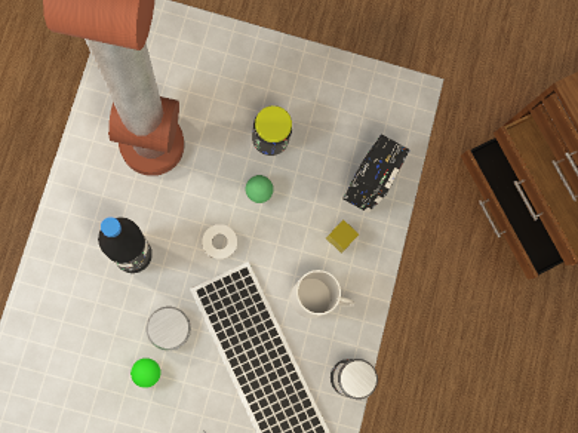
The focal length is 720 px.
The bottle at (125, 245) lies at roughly 1.21 m from the camera.
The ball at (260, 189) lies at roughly 1.42 m from the camera.
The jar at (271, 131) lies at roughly 1.40 m from the camera.
